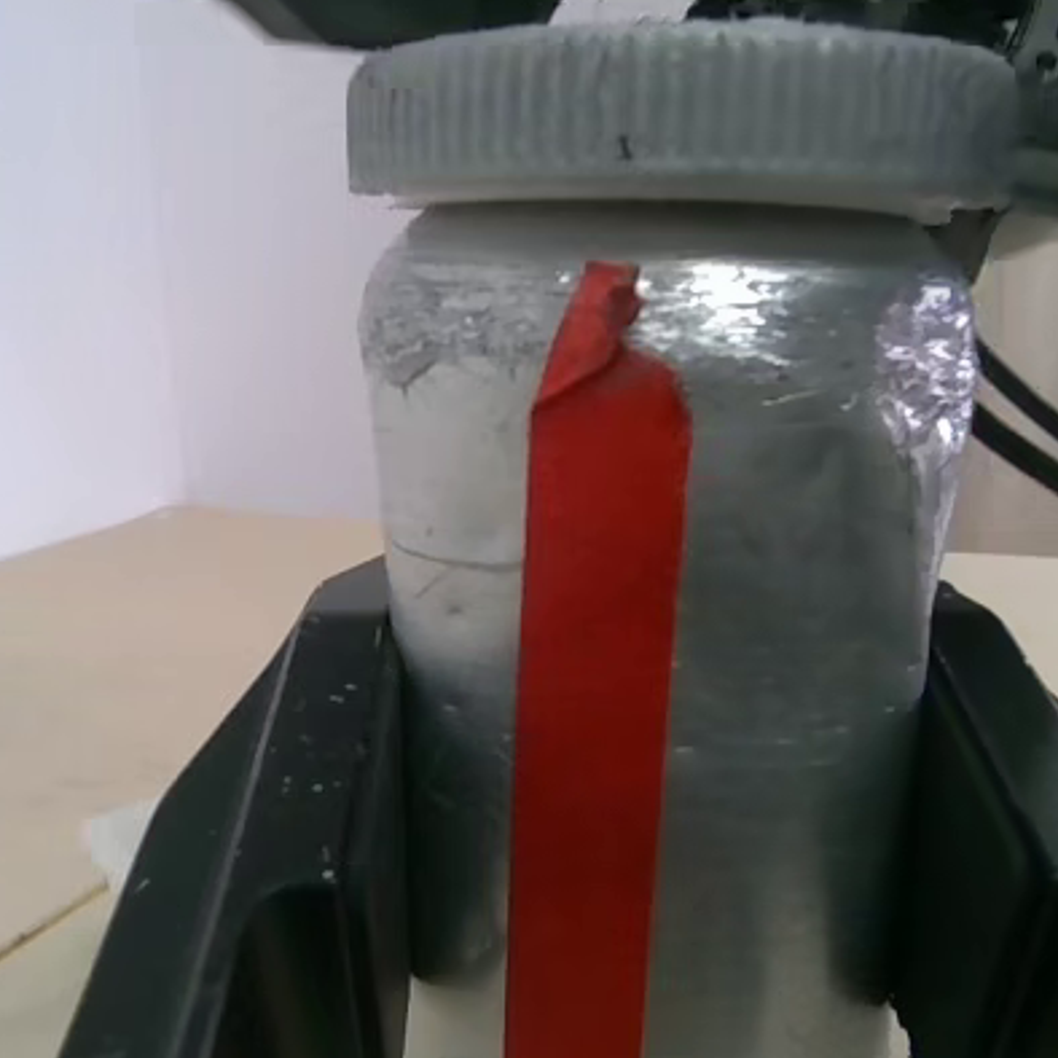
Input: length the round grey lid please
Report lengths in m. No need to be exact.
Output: 0.04 m
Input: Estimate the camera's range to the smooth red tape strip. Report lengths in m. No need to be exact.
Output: 0.06 m
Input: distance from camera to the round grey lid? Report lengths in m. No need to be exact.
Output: 0.06 m
